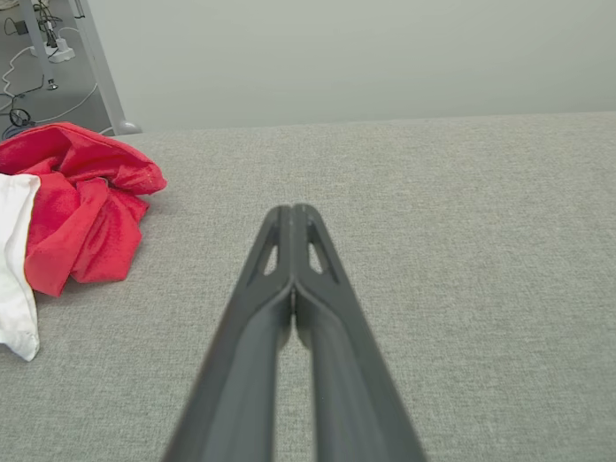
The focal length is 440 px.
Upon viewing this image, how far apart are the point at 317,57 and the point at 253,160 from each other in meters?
0.32

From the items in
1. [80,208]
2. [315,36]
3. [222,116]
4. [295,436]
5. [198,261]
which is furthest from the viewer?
[222,116]

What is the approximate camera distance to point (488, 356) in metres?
0.25

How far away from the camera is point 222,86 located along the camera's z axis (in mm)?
669

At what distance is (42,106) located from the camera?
1338mm

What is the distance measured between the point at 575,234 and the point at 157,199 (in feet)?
1.03

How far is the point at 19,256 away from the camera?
0.26 meters

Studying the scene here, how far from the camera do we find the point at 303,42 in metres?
0.62

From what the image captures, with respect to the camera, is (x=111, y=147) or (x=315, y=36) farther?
(x=315, y=36)

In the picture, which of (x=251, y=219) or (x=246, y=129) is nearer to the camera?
(x=251, y=219)

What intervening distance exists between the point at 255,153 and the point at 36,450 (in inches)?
11.02

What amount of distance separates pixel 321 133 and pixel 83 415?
12.62 inches

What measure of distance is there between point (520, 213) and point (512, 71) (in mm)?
432

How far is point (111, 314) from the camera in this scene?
272 mm

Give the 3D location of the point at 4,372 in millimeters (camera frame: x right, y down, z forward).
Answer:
(-180, 84, 247)

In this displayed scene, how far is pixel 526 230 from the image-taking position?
31.0cm

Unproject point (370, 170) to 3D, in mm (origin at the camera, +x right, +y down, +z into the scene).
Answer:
(53, -53, 372)

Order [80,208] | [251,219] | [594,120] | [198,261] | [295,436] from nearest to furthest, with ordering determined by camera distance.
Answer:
[295,436]
[80,208]
[198,261]
[251,219]
[594,120]

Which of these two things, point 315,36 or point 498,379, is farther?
point 315,36

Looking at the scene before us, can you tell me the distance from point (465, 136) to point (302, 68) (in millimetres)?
321

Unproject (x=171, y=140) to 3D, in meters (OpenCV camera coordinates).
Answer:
(-0.149, -0.099, 0.452)

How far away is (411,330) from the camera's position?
25.7 cm

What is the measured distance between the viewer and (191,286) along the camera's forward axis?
28.6 cm
